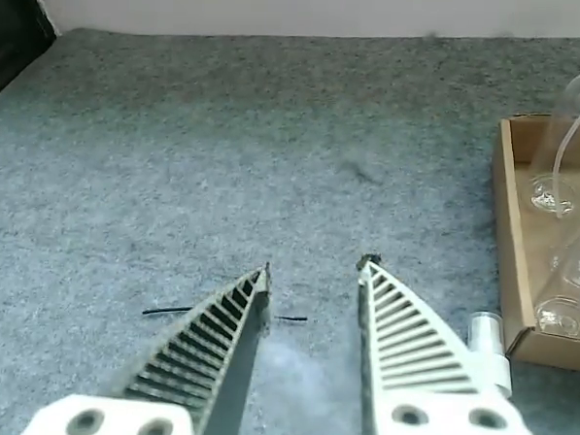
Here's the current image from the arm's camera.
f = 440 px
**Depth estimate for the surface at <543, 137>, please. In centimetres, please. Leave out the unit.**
30.3

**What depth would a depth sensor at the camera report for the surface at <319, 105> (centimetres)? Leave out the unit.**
39.8

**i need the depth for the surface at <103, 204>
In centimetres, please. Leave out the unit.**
36.3

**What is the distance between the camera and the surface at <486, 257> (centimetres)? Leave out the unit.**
28.4

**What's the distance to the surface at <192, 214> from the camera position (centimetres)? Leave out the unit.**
34.2

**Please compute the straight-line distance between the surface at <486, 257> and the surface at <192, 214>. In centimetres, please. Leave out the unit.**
21.2

